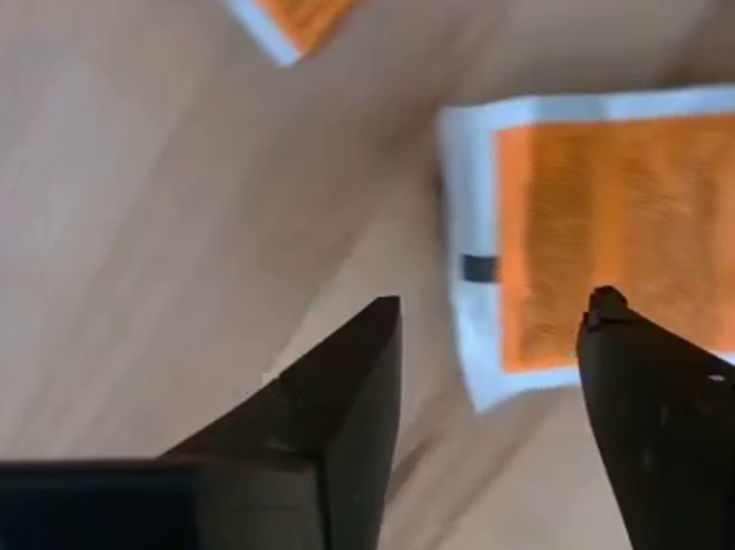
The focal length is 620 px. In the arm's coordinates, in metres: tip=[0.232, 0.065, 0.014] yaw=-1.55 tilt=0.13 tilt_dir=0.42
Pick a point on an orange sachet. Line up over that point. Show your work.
Orange sachet: pixel (675, 231)
Where the gripper would land: (496, 289)
Gap right in the image ≈ 0.034 m
Gap up in the image ≈ 0.014 m
Image right, in the arm's axes = (cos(yaw), sin(yaw)) = (cos(-1.55), sin(-1.55)) = (0.021, -1.000)
Image up, in the arm's axes = (-sin(yaw), cos(yaw)) = (1.000, 0.021)
Move = gap right × image right + gap up × image up = 0.034 × (0.021, -1.000) + 0.014 × (1.000, 0.021) = (0.015, -0.034) m
New position = tip + move = (0.232, 0.065) + (0.015, -0.034) = (0.247, 0.031) m
Distance to move = √(0.015² + (-0.034)²) = 0.037 m
Lined up before moving (within 0.02 m)? 0.037 ≥ 0.02, so no
